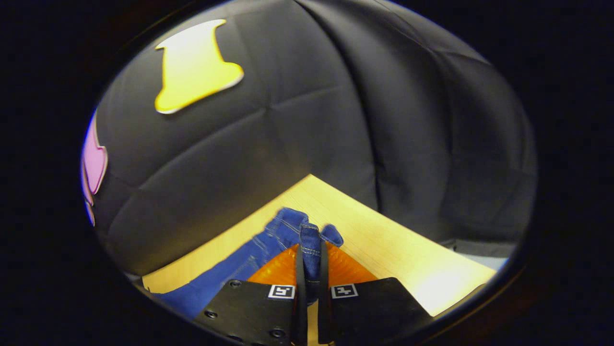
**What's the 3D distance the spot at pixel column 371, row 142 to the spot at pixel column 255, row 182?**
19.2 inches

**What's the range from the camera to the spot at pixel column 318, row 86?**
16.3 inches

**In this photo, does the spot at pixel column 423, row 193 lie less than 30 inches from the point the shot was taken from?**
yep

